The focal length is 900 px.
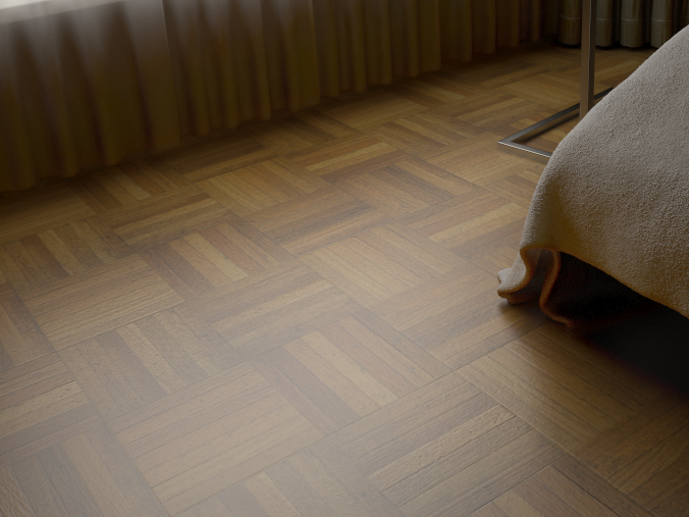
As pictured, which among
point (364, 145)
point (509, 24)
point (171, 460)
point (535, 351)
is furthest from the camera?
point (509, 24)

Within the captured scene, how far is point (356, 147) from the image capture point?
2460 millimetres

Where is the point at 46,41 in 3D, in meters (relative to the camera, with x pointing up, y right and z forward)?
(0.53, -0.72, 2.16)

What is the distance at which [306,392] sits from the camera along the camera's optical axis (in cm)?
154

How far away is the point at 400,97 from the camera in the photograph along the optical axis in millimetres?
2793

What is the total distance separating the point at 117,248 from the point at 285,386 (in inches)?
26.9

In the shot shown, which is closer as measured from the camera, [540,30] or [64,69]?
[64,69]

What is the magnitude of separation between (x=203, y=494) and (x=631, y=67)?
2133 mm

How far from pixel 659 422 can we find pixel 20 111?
5.33 ft

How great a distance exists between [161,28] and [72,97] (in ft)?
0.94

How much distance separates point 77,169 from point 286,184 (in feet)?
1.81

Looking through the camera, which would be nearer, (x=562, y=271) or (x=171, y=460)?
(x=171, y=460)

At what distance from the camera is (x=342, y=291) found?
1808 millimetres

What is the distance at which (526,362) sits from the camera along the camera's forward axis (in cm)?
156

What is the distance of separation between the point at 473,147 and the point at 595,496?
1275 millimetres

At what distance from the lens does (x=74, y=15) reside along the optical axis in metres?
2.20

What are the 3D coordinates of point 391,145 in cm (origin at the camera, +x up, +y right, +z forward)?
(31, 13, 245)

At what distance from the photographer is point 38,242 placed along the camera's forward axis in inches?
82.9

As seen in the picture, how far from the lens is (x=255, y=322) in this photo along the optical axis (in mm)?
1734

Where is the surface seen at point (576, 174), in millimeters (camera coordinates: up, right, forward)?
(135, 375, 1443)

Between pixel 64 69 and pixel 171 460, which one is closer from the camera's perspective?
pixel 171 460

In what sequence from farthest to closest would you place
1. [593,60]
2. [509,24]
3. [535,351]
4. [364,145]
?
[509,24] → [364,145] → [593,60] → [535,351]

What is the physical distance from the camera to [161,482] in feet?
4.53
